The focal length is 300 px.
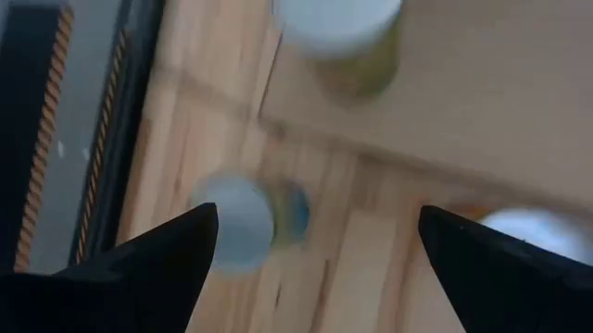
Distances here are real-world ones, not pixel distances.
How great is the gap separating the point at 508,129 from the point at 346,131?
0.104 meters

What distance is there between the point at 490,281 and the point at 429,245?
0.027 metres

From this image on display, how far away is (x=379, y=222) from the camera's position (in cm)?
24.9

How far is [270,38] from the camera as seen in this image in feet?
0.920

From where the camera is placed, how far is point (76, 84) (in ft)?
1.068

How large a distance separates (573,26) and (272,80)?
19.8 cm

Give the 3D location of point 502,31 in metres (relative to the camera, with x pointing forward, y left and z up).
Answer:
(0.196, -0.135, 0.091)

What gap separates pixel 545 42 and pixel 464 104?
0.198ft

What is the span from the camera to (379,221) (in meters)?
0.249

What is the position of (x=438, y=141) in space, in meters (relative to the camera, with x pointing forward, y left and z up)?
(0.204, -0.095, 0.019)

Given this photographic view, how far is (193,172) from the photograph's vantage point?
293 mm

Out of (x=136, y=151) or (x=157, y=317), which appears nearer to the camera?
(x=157, y=317)

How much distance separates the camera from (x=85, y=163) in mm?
312

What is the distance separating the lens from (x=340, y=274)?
25.6cm

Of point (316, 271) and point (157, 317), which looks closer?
point (157, 317)

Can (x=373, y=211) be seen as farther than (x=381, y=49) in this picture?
Yes

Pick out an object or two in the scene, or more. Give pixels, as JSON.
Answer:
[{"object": "loose can", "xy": [243, 222]}]

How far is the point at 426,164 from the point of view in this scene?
8.23 inches
